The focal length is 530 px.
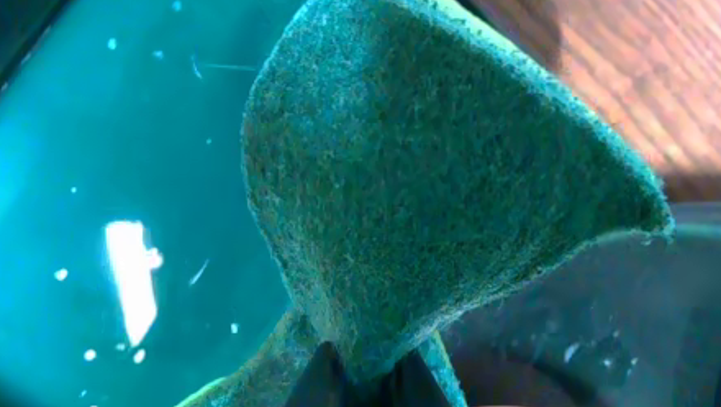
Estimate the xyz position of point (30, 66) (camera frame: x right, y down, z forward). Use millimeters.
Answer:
(-130, -54, 208)

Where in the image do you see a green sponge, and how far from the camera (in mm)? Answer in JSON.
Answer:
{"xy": [410, 182], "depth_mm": 82}

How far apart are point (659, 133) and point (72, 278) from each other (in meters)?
0.276

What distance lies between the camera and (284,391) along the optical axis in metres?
0.108

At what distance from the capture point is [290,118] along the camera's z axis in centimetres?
8.8

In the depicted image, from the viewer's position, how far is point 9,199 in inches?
8.60

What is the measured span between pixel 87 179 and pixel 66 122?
2.5 cm

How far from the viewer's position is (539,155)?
0.080 metres

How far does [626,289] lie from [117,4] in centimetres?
26.5

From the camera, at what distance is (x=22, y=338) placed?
0.233 m

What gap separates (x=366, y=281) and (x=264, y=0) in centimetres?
16.5

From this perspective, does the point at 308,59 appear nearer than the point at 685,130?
Yes

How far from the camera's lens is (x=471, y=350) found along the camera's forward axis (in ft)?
0.853

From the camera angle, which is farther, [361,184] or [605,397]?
[605,397]

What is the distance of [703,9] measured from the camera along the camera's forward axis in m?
0.241

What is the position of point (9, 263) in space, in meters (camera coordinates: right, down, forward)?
(-0.148, 0.025, 0.224)

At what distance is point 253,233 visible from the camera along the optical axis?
0.771 feet

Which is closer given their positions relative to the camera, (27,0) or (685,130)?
(27,0)
